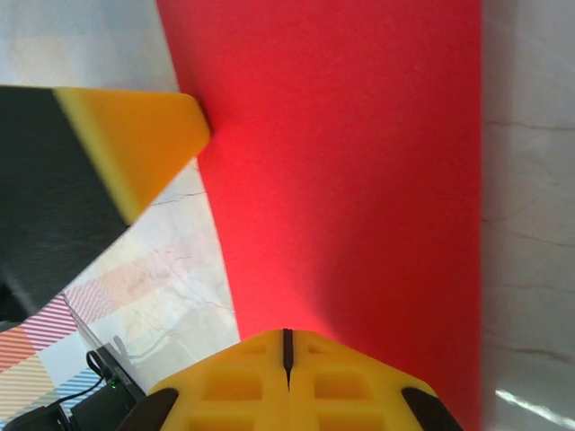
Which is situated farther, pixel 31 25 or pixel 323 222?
pixel 31 25

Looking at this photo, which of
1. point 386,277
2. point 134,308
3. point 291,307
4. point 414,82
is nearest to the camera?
point 414,82

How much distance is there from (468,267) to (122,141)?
82 millimetres

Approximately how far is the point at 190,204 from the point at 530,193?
0.373 feet

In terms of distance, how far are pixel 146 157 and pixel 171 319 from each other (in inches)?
6.10

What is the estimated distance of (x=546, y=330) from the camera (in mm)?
61

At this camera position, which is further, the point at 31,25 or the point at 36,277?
the point at 31,25

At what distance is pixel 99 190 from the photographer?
0.08m

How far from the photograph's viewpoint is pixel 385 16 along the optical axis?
60 millimetres

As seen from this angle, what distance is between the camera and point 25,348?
630mm

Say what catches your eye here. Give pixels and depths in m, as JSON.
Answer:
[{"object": "paper", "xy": [359, 162], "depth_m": 0.076}]

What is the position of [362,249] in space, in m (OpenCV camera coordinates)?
(0.019, 0.008, 0.084)

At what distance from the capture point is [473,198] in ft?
0.20

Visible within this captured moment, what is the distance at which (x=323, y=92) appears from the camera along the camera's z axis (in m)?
0.08

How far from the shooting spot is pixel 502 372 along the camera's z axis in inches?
2.77

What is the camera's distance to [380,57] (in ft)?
0.21

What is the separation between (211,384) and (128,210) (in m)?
0.05

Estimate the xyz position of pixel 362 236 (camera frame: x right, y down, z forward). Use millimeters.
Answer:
(19, 5, 83)
